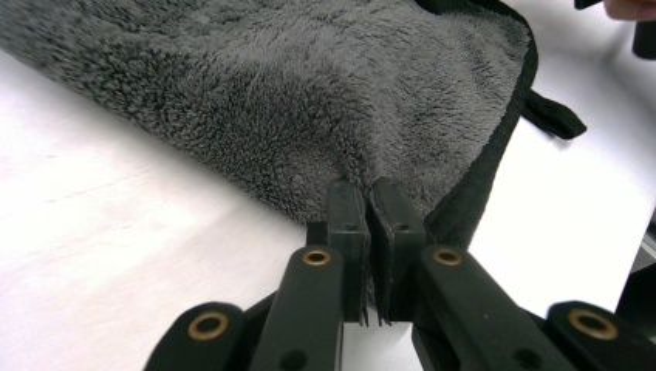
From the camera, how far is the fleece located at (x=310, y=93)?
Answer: 103 millimetres
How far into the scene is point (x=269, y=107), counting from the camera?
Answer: 101 millimetres
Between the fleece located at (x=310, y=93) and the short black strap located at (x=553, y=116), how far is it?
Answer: 138 millimetres
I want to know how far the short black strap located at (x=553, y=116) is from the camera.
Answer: 170 millimetres
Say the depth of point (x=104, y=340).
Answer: 94 millimetres
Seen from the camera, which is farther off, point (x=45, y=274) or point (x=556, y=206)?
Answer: Point (x=556, y=206)
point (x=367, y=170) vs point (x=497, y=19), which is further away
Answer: Point (x=497, y=19)
